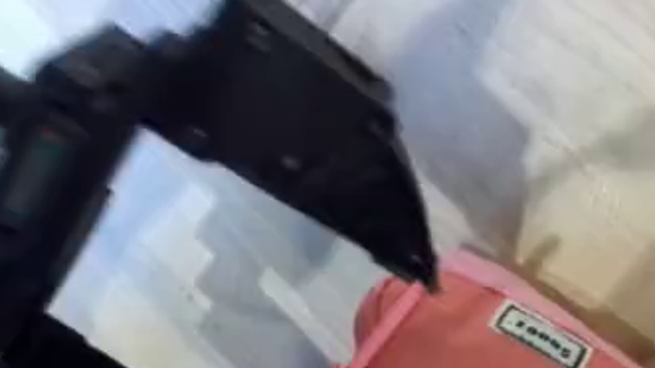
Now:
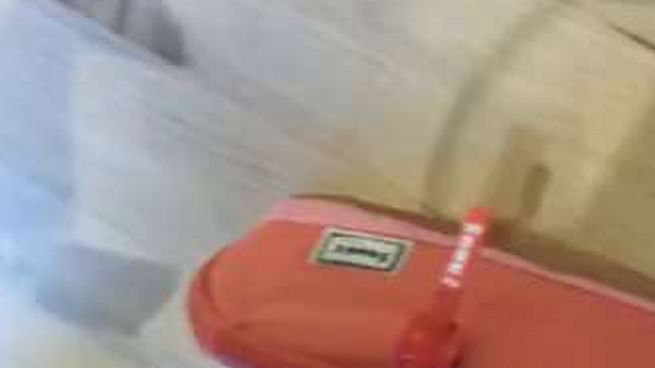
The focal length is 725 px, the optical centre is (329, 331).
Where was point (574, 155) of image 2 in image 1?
out of view
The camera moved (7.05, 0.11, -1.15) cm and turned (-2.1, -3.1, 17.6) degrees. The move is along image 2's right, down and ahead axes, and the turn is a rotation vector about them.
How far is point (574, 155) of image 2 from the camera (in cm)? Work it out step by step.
Same point in image 1: out of view, so can't triangulate
Depth by eye ≈ 28.3 cm
